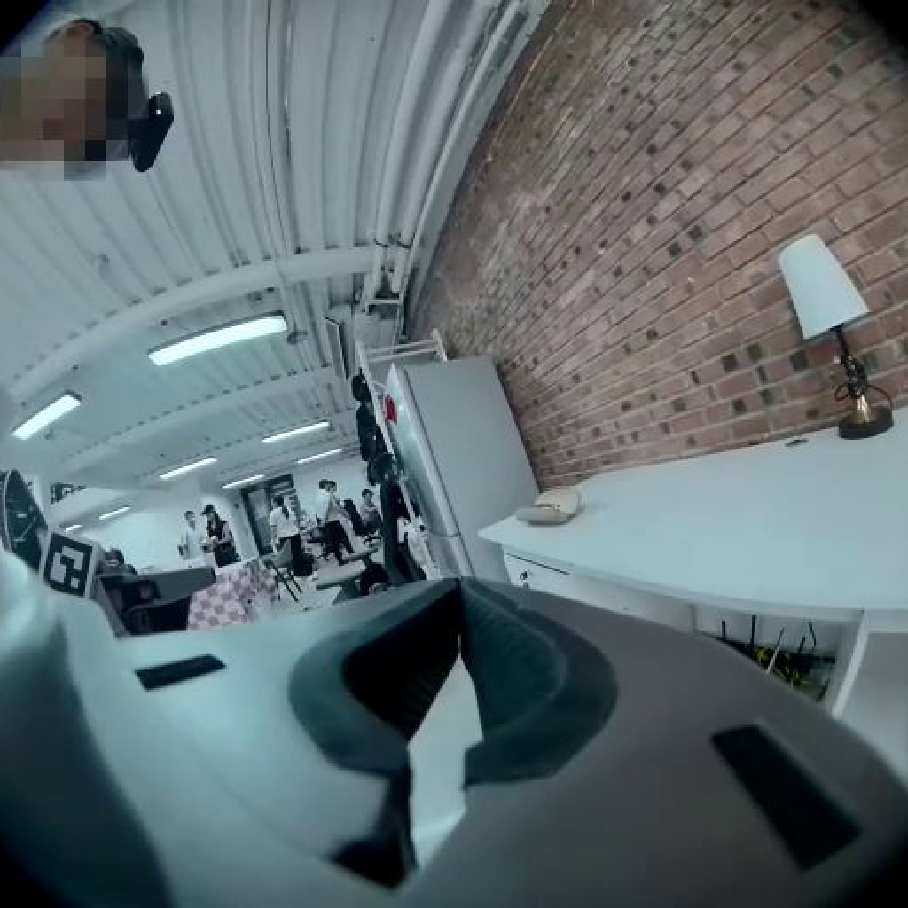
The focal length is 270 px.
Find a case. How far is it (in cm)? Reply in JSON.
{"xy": [554, 509], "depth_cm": 60.8}
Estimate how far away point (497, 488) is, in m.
1.26
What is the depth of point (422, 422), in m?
1.20
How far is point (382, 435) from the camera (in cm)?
169.3
